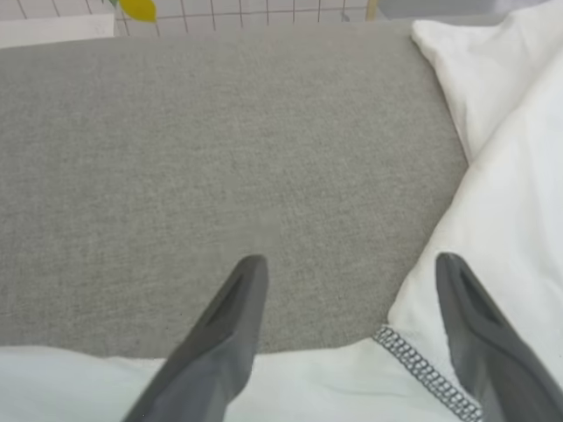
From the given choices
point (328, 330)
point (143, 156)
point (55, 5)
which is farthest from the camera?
point (55, 5)

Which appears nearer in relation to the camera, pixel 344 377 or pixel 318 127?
pixel 344 377

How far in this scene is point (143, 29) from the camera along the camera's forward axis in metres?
0.792

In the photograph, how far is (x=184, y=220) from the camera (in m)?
0.194

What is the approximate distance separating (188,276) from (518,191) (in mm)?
157

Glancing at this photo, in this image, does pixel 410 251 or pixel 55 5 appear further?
pixel 55 5

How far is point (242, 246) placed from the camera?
18.5 centimetres

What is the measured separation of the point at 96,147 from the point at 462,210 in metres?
0.180

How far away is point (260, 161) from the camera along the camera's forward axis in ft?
0.718

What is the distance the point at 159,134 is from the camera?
233 millimetres

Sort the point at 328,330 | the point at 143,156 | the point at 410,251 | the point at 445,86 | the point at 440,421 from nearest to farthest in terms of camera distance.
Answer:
1. the point at 440,421
2. the point at 328,330
3. the point at 410,251
4. the point at 143,156
5. the point at 445,86

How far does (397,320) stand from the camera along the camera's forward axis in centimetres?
16.2

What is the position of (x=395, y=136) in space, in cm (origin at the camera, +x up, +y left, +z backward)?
(4.1, -6.2, -23.2)

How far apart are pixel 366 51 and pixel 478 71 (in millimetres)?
76

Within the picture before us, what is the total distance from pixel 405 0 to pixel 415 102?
914 millimetres

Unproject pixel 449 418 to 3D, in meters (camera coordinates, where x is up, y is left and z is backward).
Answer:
(-0.073, -0.059, -0.140)

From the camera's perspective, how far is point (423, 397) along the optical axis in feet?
0.476

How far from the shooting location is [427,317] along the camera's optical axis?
0.527 ft

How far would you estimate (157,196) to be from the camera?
0.669 ft

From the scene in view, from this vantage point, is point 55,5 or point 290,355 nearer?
point 290,355

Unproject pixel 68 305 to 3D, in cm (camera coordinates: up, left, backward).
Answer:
(-3.6, 8.0, -16.9)

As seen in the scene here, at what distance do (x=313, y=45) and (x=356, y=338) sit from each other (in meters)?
0.216
